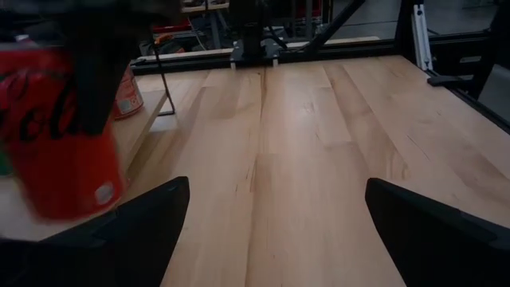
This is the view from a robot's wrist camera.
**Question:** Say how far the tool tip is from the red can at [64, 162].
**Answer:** 15.5 centimetres.

